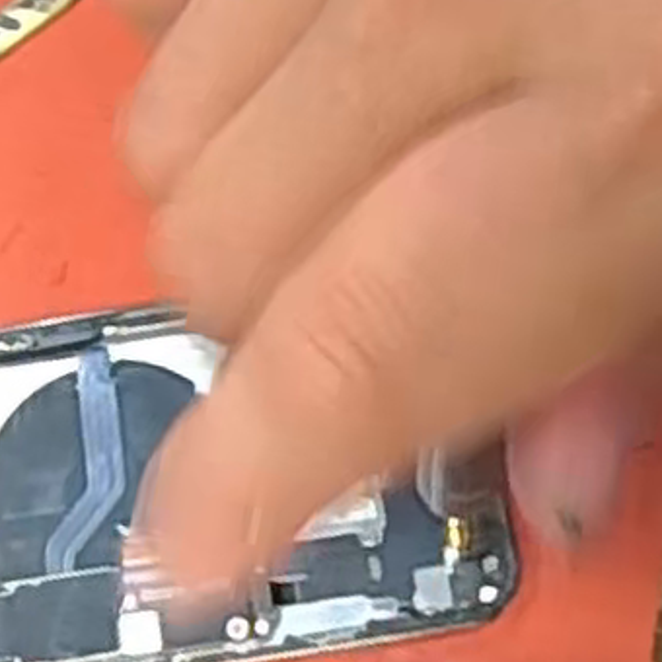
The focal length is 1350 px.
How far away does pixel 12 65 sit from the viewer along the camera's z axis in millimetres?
306

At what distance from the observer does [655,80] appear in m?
0.12

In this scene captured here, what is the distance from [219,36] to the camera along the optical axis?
0.15 metres

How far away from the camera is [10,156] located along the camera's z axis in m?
0.30

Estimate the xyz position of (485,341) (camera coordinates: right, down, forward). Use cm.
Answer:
(1.4, 0.1, 12.6)

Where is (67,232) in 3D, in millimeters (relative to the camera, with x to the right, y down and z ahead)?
(-58, -21, 292)

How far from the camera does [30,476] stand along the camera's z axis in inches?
10.52

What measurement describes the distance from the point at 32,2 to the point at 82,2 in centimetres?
1.2

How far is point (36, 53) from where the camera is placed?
30.7 cm

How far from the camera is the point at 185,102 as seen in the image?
0.504ft

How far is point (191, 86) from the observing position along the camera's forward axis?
153 millimetres

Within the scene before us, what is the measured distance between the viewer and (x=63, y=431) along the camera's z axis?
271mm

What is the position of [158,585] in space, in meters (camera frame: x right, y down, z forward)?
(-0.033, 0.047, 0.257)

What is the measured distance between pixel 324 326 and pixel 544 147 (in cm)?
2.6
